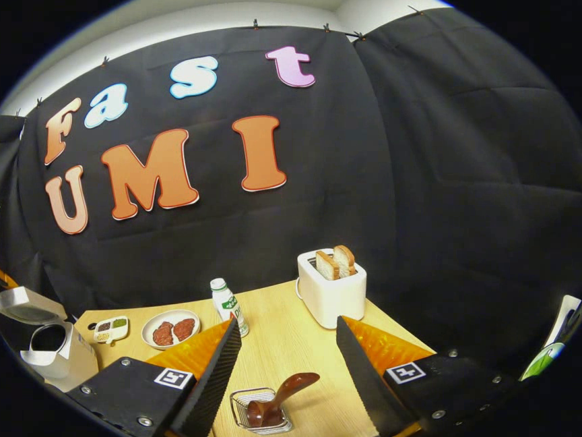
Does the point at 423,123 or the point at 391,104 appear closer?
the point at 423,123

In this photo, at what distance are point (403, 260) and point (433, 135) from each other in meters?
0.56

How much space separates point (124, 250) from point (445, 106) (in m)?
1.30

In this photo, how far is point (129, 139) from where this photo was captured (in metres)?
0.58

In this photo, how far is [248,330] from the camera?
497mm

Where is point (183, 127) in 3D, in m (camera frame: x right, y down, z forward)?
(-0.382, -0.377, 0.643)

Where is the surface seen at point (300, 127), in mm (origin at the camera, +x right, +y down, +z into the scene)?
(40, -396, 766)

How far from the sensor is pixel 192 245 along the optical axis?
728 millimetres

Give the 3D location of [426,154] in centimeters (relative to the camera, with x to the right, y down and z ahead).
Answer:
(47.4, -25.7, 61.4)

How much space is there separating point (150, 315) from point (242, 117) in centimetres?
90.3

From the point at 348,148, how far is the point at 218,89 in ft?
1.87

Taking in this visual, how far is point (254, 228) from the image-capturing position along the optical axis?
0.79 metres

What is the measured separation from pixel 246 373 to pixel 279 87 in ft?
3.42

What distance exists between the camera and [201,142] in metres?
0.68

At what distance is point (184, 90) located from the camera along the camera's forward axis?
0.61 meters

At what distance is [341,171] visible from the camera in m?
0.80

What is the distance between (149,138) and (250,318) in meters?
0.78

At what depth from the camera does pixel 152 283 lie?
2.306ft

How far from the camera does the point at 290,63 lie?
2.285 ft
